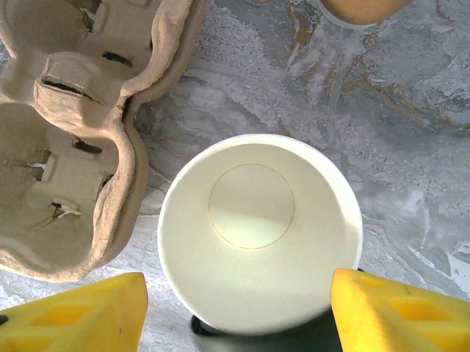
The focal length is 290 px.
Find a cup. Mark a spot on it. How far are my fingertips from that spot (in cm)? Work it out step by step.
Where the fingertips would meet: pixel (239, 284), depth ≈ 9.3 cm
Cup: pixel (260, 221), depth ≈ 19.9 cm
Forward = object depth − fingertip depth = 19.9 − 9.3 = 10.6 cm
Right of the fingertips ≈ 1.6 cm
Down from the fingertips ≈ -0.4 cm
Straight-line distance = √(forward² + right² + down²) = √(10.6² + 1.6² + (-0.4)²) = 10.7 cm
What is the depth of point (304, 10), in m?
0.21
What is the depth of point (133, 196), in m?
0.16
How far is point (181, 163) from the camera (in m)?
0.21
